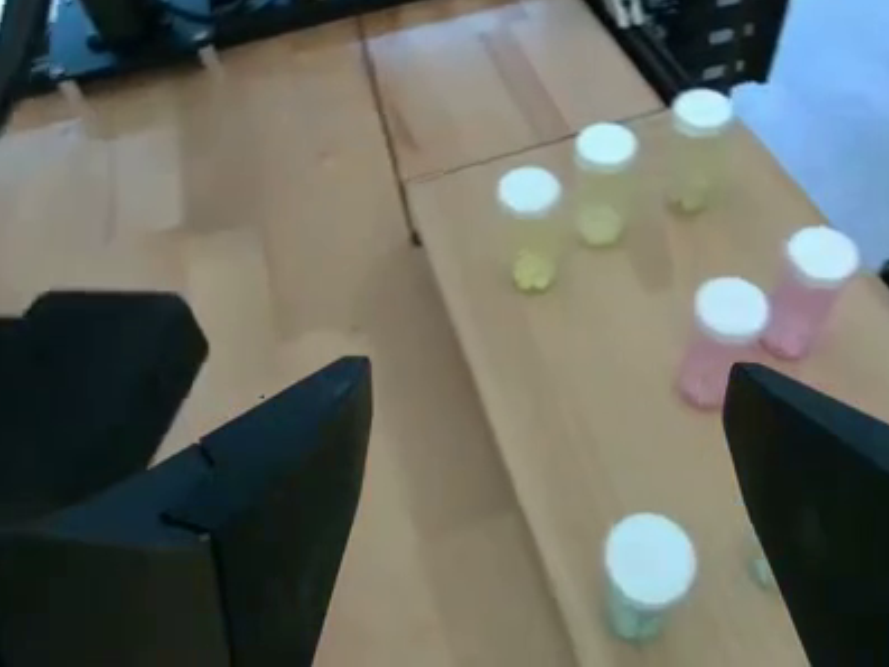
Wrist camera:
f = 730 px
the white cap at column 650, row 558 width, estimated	2.6 cm
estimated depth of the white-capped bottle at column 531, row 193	31.0 cm
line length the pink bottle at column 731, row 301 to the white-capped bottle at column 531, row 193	9.4 cm
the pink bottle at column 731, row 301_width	2.3 cm
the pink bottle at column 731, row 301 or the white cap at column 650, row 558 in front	the white cap
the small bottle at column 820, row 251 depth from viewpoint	27.7 cm
